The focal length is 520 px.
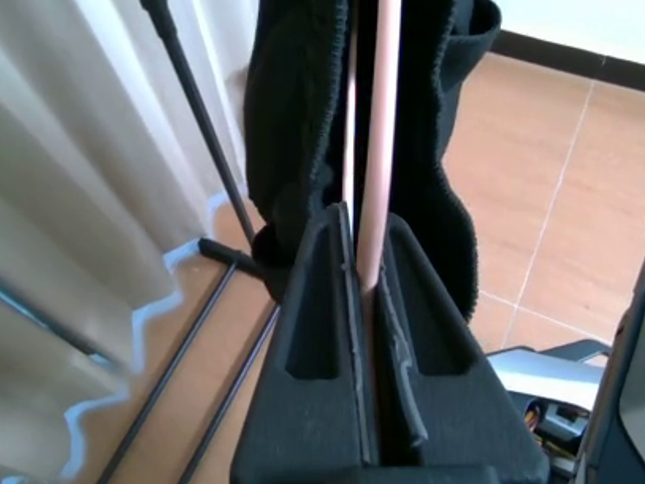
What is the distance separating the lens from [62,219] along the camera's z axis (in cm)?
97.4

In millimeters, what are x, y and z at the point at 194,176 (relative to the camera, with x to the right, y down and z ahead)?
(-341, -173, 1374)

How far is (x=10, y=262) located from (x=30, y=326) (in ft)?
0.499

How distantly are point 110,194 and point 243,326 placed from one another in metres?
0.461

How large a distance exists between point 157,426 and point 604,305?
3.655ft

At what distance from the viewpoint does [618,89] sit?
159.0 cm

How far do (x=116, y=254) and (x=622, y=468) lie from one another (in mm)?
1049

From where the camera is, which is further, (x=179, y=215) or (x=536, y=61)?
(x=536, y=61)

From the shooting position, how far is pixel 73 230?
1.010 meters

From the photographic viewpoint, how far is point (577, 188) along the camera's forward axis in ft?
4.698

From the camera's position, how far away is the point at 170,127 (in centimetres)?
121.2

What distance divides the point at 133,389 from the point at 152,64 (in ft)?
2.513

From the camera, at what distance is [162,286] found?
131.2cm

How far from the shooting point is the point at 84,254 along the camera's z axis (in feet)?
3.534

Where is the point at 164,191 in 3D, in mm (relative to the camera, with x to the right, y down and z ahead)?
(-370, -118, 1205)

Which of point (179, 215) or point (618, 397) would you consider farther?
point (179, 215)

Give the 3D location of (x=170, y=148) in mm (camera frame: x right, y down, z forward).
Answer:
(-348, -214, 1181)

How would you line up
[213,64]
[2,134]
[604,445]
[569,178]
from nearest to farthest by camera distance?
[604,445] → [2,134] → [213,64] → [569,178]

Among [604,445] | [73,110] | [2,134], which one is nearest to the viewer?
[604,445]

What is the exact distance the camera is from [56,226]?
97.5 cm

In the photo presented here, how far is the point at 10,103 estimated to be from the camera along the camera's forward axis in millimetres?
766

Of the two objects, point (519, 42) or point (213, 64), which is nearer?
point (213, 64)

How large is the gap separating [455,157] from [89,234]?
1.004 metres
